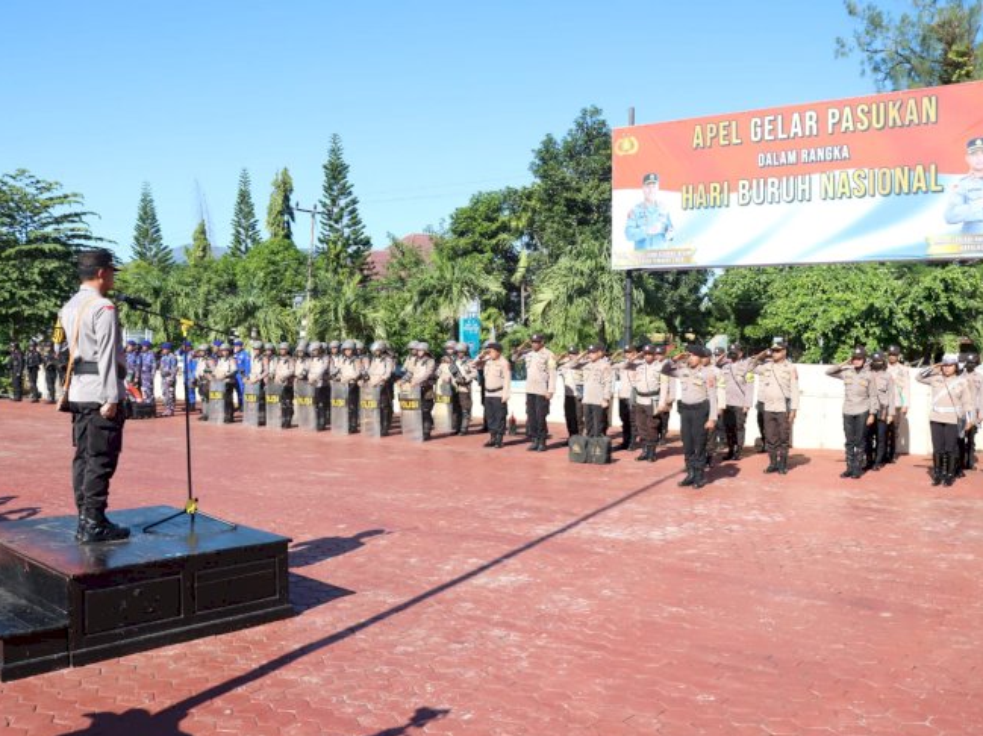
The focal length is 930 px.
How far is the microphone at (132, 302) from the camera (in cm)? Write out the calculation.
Edges: (113, 297), (150, 306)
Actual span across the line of sight ≈ 26.1 cm
Apparent span = √((150 - 113)² + (306 - 297)²) = 38 px
Depth = focal length × actual span / apparent span = 930 × 26.1 / 38 = 638.8 cm
